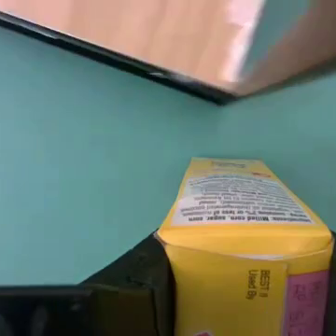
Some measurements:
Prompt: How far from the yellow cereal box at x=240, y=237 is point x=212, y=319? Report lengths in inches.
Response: 0.8 inches

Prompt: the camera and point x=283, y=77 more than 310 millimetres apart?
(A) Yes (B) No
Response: (B)

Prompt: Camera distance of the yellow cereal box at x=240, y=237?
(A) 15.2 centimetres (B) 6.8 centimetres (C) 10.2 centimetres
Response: (B)

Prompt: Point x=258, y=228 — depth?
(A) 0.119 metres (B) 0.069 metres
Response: (B)

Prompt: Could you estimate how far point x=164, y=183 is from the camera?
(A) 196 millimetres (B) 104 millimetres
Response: (A)

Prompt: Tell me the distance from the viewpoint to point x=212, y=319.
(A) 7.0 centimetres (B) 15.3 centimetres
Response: (A)

